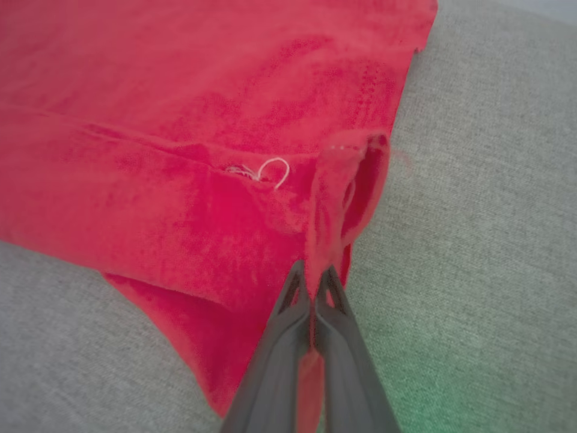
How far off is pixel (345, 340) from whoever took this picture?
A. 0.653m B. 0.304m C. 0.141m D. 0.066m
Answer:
D.
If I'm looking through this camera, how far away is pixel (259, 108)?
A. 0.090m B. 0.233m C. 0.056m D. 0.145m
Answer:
D.
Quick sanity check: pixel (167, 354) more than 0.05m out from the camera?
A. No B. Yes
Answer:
B.
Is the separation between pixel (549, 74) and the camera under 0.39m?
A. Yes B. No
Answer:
A.
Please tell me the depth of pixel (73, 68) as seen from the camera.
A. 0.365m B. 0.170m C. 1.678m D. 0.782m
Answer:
B.
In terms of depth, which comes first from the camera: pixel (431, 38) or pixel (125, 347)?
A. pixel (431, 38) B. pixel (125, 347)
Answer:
B.
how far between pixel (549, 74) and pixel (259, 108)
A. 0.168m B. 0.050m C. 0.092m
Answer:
A.
